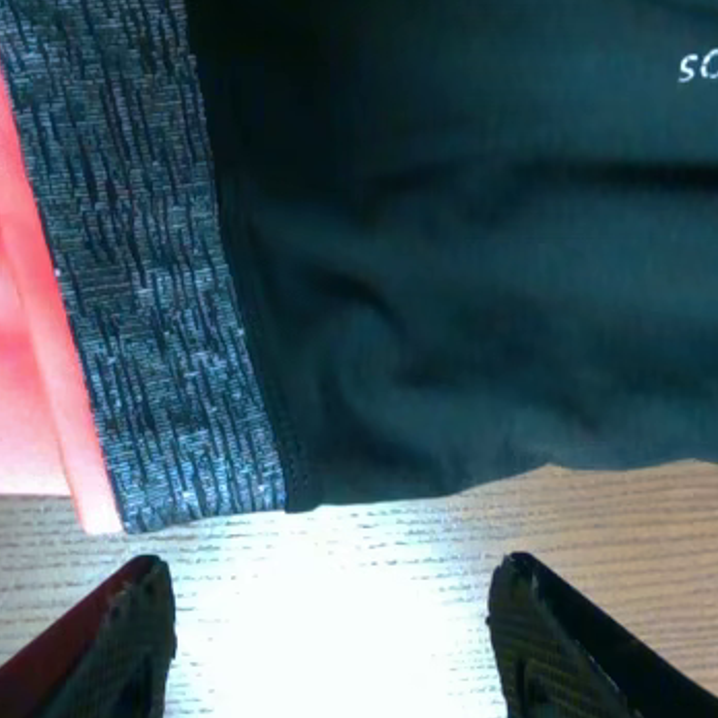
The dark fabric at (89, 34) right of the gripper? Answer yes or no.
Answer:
no
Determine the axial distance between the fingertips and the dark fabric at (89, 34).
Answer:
approx. 2.9 in
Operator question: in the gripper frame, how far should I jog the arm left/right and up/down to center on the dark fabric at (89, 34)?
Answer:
left 1.8 in; up 2.8 in
